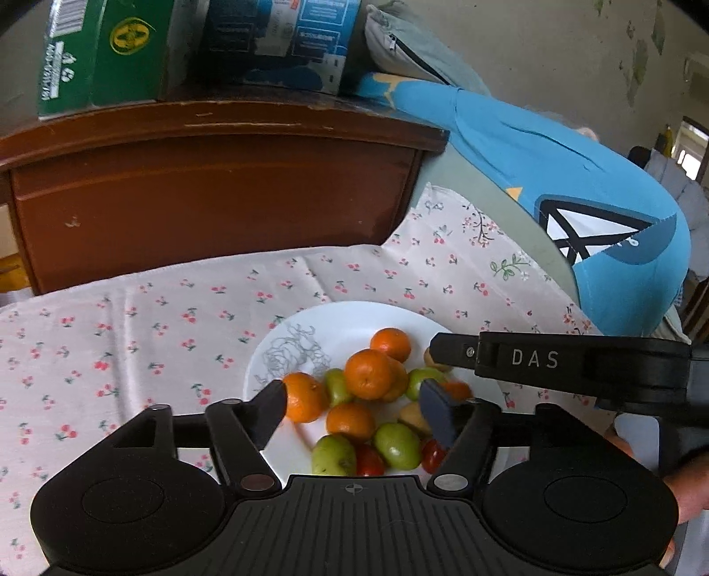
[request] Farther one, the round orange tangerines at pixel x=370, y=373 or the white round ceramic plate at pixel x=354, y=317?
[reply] The white round ceramic plate
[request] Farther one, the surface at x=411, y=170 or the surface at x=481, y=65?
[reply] The surface at x=481, y=65
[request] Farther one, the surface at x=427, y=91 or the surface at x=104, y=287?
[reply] The surface at x=427, y=91
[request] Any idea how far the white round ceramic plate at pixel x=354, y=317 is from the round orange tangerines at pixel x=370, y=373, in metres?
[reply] 0.097 meters
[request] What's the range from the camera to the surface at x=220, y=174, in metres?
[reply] 0.269 meters
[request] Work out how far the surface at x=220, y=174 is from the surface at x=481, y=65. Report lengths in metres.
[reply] 0.844 meters
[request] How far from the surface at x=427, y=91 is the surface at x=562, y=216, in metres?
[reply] 0.250 meters
